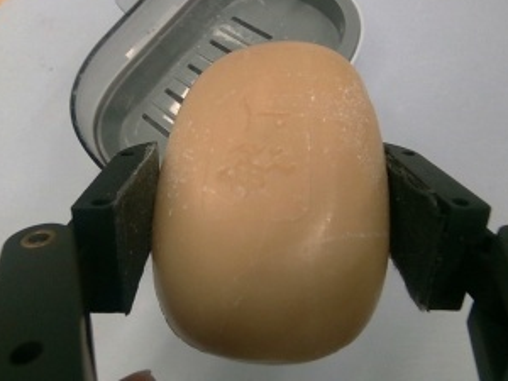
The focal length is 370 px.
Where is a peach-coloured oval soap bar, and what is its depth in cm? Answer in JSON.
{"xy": [271, 217], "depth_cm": 7.4}
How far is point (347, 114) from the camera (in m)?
0.086
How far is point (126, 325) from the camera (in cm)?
18.5
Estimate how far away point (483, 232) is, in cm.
7.3
